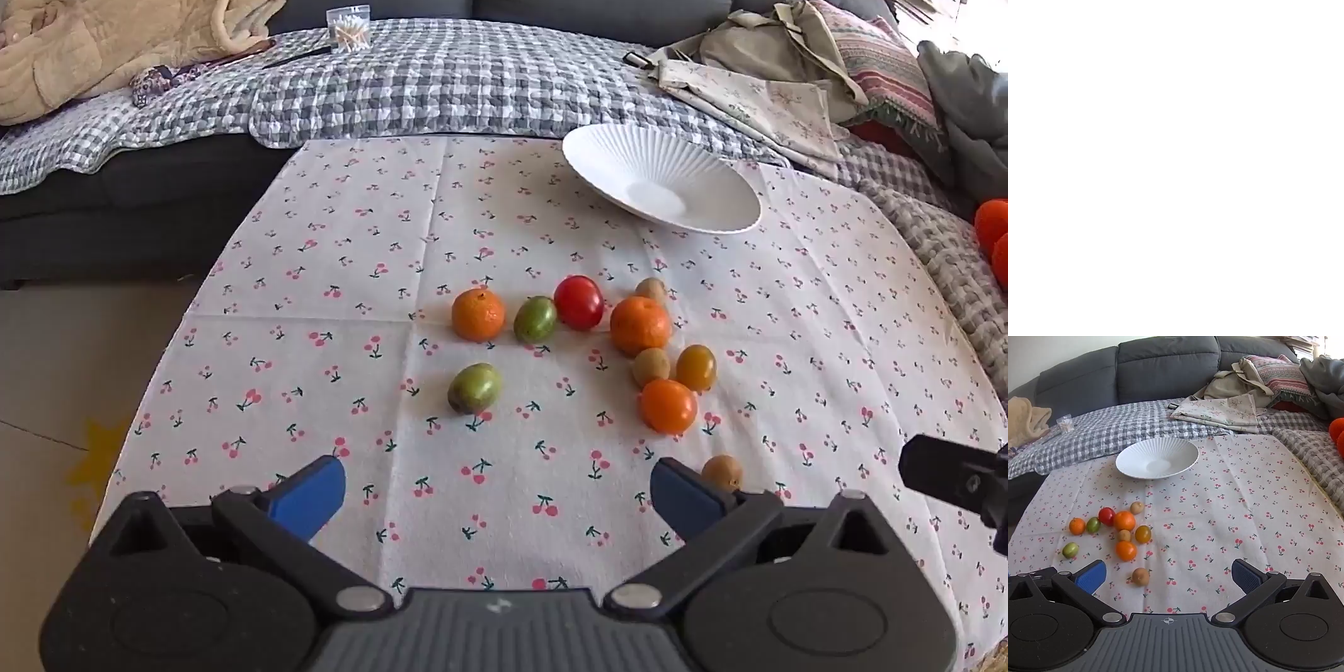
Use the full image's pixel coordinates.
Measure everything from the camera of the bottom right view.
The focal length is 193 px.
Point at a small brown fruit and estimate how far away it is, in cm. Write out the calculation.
Location: (1140, 576)
Edges: (1140, 567), (1140, 587)
Span in pixels = 587 − 567 = 20 px
True span ≈ 2.9 cm
Distance = focal length × true span / span in pixels = 193 × 2.9 / 20 = 28.0 cm
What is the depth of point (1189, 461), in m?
0.473
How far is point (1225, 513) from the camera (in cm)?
36.6
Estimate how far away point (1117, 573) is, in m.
0.308
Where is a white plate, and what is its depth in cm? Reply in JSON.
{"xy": [1127, 462], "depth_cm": 49.4}
